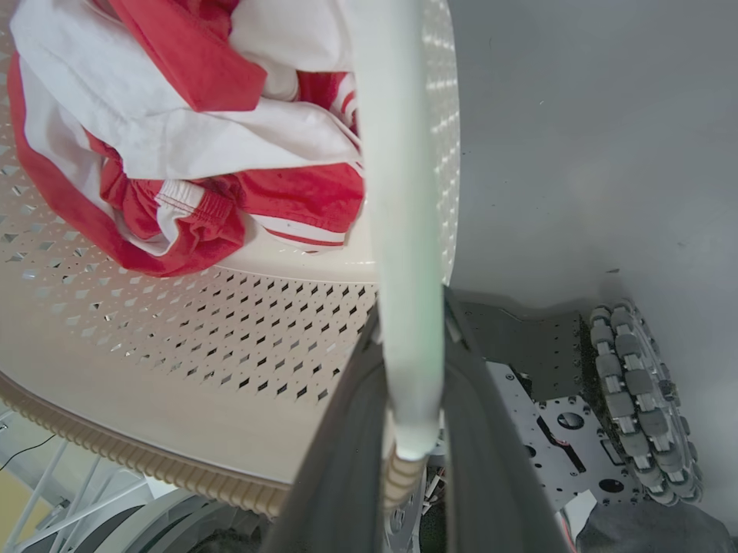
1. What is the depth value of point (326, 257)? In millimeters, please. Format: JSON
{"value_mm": 268}
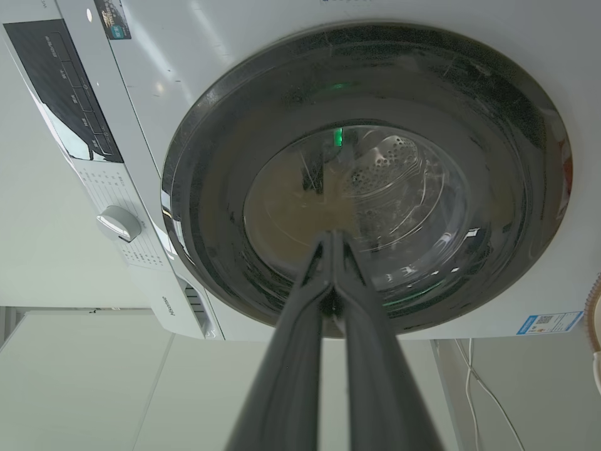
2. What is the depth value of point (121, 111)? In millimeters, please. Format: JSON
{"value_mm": 374}
